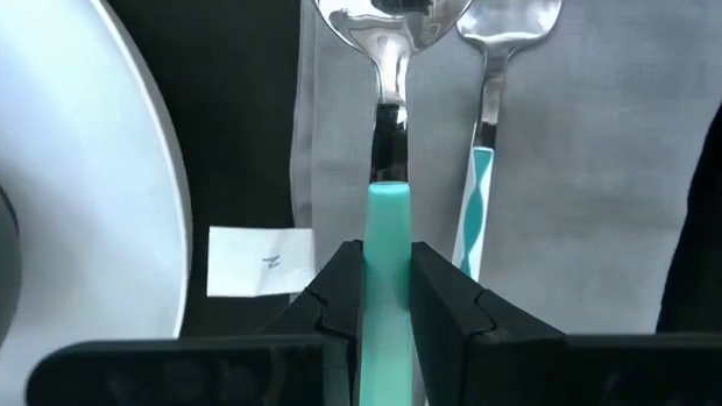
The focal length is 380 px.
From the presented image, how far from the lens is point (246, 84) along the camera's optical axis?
13.9cm

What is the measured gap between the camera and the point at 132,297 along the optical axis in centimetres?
15.7

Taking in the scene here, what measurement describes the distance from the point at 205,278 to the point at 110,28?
102 mm

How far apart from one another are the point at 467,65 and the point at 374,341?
93mm

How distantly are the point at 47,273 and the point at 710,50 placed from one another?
264mm

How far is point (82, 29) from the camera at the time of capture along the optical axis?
12.2cm

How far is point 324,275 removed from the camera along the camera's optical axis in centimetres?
8.3

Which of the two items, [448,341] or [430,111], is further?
[430,111]

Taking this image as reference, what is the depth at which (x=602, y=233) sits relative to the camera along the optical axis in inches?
5.24

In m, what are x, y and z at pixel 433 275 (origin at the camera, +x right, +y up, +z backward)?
(0.016, -0.016, -0.083)

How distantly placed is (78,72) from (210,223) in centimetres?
7.1

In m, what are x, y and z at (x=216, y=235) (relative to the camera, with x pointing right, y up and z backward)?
(-0.053, -0.012, -0.139)

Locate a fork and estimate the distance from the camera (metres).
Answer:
[489, 130], 0.130 metres

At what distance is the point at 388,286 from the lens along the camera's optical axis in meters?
0.095

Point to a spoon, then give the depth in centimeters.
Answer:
[388, 240], 9.3 centimeters

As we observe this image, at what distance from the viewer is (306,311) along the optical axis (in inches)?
2.63

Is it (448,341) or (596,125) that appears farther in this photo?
(596,125)

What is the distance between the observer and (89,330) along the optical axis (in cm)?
17.0
